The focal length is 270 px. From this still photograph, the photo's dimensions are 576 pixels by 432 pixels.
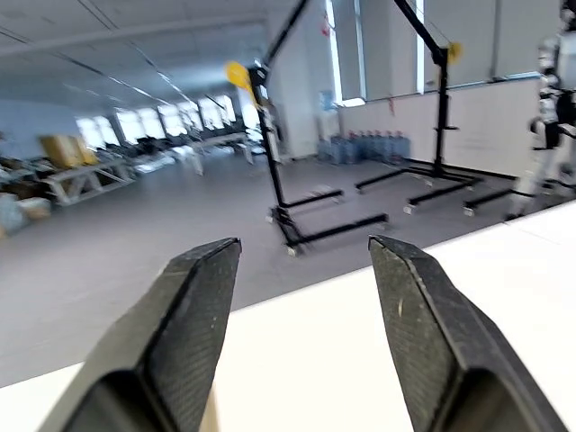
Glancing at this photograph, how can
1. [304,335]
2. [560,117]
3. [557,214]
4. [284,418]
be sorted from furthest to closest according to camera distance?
[560,117]
[557,214]
[304,335]
[284,418]

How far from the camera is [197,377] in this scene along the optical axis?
67mm

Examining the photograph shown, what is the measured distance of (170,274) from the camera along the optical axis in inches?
2.72

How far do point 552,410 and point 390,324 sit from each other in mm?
41

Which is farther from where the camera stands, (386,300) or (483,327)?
(386,300)

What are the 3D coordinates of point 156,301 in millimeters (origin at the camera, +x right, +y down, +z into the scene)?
(-32, 16, 61)

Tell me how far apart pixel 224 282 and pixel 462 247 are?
21.86 inches

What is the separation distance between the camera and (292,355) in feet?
1.231

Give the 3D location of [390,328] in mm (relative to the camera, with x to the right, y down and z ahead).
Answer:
(27, 30, 82)

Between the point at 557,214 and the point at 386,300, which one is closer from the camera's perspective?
the point at 386,300

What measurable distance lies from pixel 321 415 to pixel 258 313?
0.200 m

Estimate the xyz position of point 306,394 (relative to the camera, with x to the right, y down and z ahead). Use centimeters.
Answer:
(0.8, 19.4, 32.2)

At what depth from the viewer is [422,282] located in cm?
6.6

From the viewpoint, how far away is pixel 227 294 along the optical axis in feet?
0.295

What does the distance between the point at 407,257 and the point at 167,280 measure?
0.062 m

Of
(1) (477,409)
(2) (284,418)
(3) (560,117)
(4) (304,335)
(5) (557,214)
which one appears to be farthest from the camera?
(3) (560,117)

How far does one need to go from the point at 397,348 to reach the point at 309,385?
299 millimetres

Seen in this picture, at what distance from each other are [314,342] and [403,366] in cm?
33.9

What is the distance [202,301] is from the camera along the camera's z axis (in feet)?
0.230

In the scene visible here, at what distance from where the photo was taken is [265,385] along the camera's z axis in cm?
34.1

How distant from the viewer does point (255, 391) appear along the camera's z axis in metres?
0.337

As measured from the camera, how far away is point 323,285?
49.9 cm
